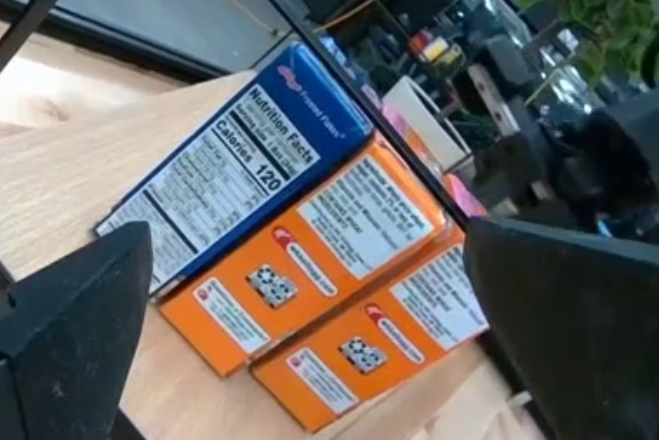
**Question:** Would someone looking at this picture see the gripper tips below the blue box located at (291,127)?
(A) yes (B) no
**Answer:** (A) yes

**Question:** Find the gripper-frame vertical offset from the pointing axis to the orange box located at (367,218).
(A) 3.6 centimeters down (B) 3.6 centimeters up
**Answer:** (A) 3.6 centimeters down

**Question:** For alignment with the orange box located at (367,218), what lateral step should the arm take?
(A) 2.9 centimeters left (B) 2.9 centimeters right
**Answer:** (B) 2.9 centimeters right

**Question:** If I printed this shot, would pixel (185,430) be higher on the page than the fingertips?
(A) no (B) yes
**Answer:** (A) no

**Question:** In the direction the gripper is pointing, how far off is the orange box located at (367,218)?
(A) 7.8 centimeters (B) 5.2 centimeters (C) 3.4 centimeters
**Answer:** (A) 7.8 centimeters

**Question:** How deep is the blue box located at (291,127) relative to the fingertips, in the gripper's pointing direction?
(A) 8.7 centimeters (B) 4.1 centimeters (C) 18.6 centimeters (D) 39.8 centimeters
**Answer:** (A) 8.7 centimeters

